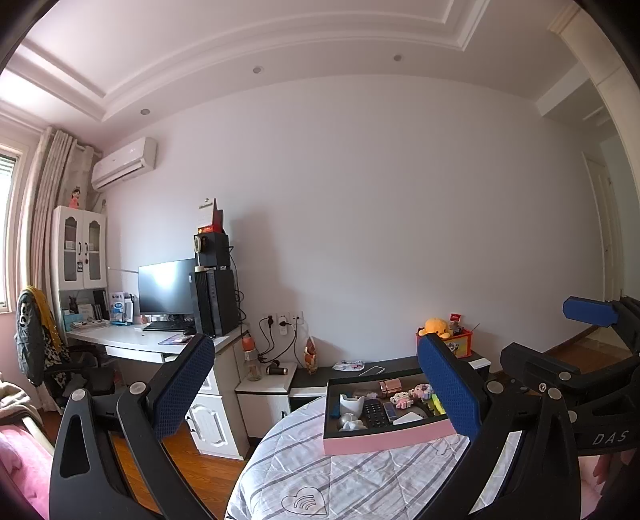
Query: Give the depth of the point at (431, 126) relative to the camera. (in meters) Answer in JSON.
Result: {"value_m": 1.51}
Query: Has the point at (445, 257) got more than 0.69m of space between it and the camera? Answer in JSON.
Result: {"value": true}
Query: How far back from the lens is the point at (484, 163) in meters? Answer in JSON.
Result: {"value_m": 1.47}
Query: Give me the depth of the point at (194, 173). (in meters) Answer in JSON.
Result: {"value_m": 1.65}
